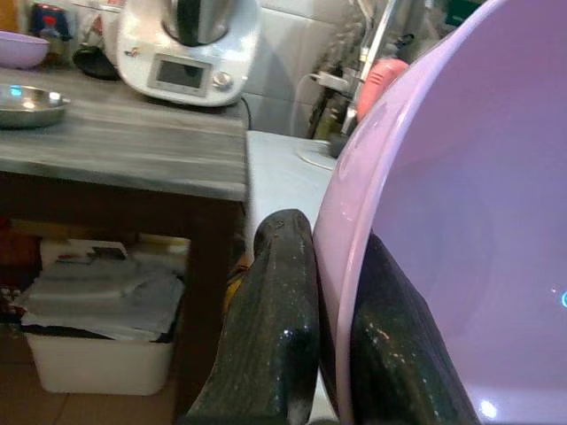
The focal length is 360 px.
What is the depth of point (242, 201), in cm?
44.6
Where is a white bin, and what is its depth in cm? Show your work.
Pixel: (97, 363)
Endpoints: (34, 362), (167, 371)
Span in pixels = sqrt((167 - 34)**2 + (371 - 362)**2) = 133 px
Actual span ~ 31.7 cm
Distance from the camera = focal length * actual span / span in pixels = 360 * 31.7 / 133 = 85.8 cm
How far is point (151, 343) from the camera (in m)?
0.862
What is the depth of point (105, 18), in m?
0.897
